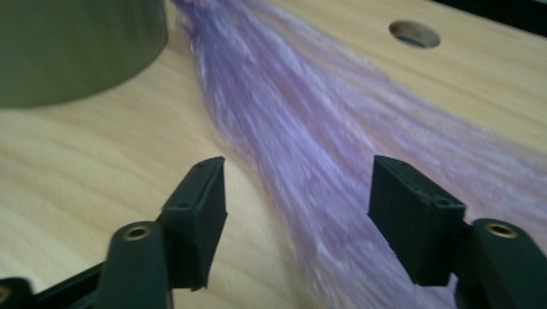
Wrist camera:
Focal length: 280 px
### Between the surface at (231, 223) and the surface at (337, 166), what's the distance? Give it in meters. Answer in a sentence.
The real-world distance between the surface at (231, 223) and the surface at (337, 166) is approximately 0.069 meters.

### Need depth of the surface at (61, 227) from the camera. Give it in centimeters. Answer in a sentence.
The distance between the lens and the surface at (61, 227) is 13.2 centimeters.

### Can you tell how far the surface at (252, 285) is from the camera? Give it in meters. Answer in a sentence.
The range from the camera to the surface at (252, 285) is 0.124 meters.

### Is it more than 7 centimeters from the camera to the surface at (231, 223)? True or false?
True.

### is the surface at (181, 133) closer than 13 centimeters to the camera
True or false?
False.

